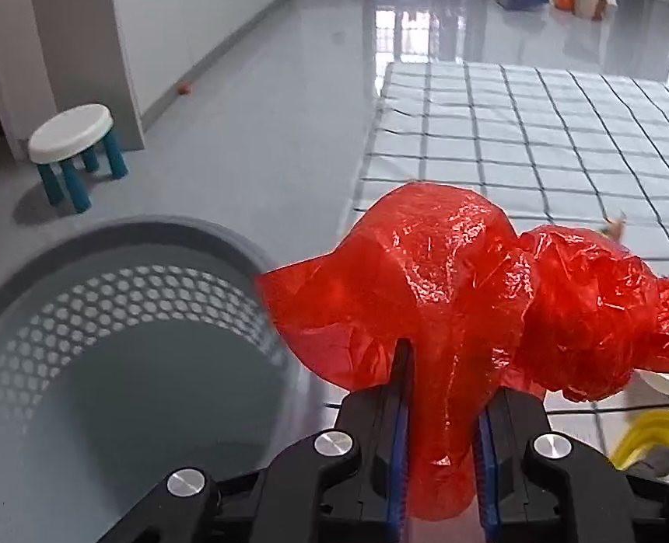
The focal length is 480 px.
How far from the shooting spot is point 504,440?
0.078 m

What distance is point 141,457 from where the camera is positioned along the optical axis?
40.6 cm

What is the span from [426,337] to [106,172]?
145.5 cm

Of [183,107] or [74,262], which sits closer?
[74,262]

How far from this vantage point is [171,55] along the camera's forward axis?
1498 millimetres

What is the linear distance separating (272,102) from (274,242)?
74.1cm

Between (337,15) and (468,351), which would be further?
(337,15)

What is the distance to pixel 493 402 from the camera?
88 mm

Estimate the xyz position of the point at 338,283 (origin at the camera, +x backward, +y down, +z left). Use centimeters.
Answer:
(-11.4, 0.3, -0.1)

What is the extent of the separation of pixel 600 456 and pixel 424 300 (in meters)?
0.047

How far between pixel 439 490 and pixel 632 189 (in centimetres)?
34.5

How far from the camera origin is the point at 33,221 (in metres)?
1.174

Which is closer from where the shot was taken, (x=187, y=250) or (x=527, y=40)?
(x=187, y=250)

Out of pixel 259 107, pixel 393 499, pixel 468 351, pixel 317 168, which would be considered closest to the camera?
pixel 393 499

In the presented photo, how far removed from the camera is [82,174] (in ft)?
4.354

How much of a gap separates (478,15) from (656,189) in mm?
2526

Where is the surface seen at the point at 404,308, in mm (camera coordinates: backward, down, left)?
(-100, 8, -15)

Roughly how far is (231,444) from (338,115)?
1.255 m

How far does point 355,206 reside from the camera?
345 mm

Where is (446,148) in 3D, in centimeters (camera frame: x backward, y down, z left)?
(-39.7, -10.7, -9.6)

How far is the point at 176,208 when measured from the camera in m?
1.158

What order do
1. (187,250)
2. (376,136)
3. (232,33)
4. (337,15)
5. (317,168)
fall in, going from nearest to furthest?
(187,250), (376,136), (317,168), (232,33), (337,15)

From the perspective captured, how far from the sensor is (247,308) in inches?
12.54
